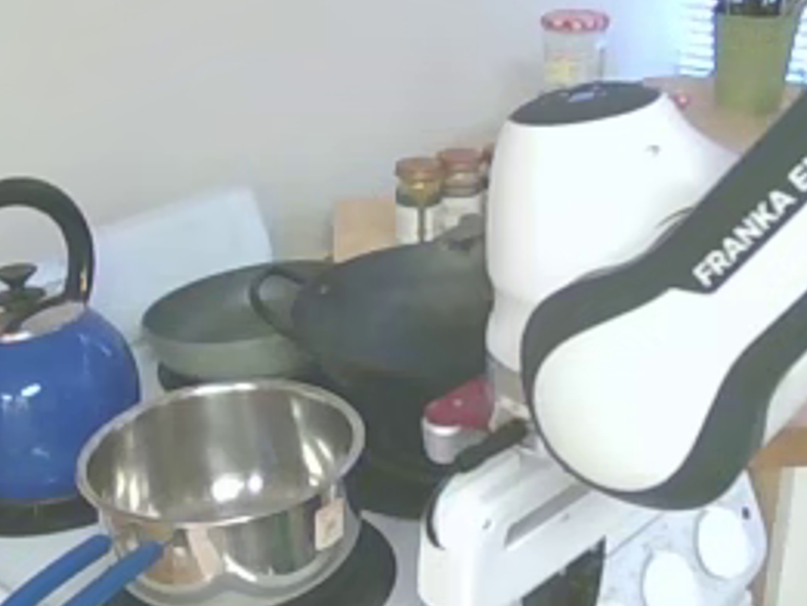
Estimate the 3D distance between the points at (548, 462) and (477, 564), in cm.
6.4
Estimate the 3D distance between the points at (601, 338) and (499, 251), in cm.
13.2
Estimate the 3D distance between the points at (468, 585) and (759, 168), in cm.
27.2
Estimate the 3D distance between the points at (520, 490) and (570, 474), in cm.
3.6
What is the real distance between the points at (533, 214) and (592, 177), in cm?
3.2
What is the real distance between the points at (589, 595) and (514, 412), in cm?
15.1
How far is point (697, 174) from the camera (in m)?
0.520
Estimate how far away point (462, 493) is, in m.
0.588
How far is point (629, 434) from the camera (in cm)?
44.9
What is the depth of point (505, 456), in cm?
60.2
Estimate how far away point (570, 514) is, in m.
0.632
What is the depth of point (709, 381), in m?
0.429
